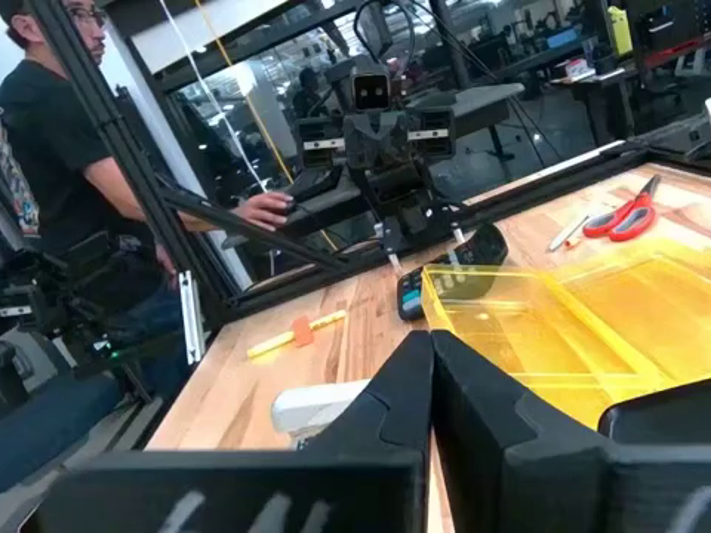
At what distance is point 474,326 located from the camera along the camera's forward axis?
468mm

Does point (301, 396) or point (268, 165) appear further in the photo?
point (268, 165)

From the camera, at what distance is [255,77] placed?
3.571m

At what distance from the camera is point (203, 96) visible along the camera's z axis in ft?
11.919

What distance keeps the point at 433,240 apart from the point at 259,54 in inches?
128.59

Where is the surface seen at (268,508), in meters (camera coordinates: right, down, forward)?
(-0.006, 0.018, 0.036)

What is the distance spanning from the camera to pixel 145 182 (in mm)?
729

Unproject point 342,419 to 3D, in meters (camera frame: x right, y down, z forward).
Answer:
(-0.002, 0.021, 0.065)

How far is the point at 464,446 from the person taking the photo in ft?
0.242

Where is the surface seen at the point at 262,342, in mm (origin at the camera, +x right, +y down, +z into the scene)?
(-122, 102, 648)

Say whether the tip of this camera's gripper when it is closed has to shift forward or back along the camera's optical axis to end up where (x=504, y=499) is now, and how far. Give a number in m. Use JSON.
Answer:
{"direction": "back", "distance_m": 0.052}

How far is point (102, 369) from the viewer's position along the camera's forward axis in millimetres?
846

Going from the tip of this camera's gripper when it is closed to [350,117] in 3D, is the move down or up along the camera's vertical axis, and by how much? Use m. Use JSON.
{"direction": "up", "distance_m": 0.194}

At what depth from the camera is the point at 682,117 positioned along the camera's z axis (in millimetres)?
3312

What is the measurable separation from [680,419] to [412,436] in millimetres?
293

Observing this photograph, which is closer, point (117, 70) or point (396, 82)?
point (396, 82)

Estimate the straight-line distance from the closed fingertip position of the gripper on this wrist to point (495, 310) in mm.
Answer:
398

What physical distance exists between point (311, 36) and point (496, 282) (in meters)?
3.429

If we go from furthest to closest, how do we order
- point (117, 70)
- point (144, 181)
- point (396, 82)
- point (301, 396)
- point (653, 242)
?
point (117, 70)
point (144, 181)
point (396, 82)
point (653, 242)
point (301, 396)

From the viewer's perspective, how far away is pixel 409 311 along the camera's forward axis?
54.1 centimetres

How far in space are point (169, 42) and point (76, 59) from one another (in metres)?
3.276

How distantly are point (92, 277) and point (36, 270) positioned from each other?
0.294ft

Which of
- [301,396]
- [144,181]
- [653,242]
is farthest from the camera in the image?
[144,181]

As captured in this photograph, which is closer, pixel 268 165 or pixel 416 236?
pixel 416 236

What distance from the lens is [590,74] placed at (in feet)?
7.452

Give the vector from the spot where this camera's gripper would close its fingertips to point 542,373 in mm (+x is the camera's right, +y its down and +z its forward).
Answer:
(125, 64, 247)
